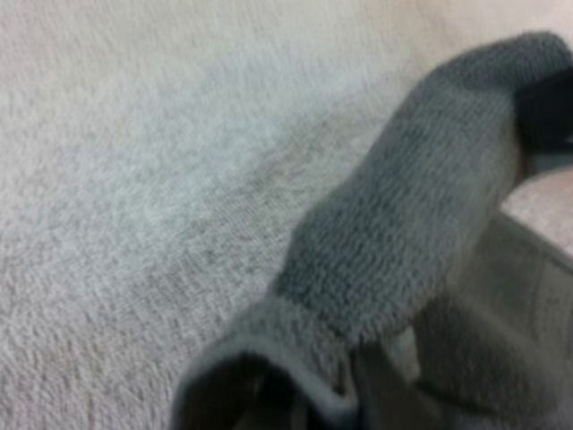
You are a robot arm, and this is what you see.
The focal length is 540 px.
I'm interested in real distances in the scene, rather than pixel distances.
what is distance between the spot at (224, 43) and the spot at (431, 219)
0.150 m
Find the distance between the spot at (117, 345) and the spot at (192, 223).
0.049 m
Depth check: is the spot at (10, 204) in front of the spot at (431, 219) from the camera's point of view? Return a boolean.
False
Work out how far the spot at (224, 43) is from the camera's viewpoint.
0.232 m
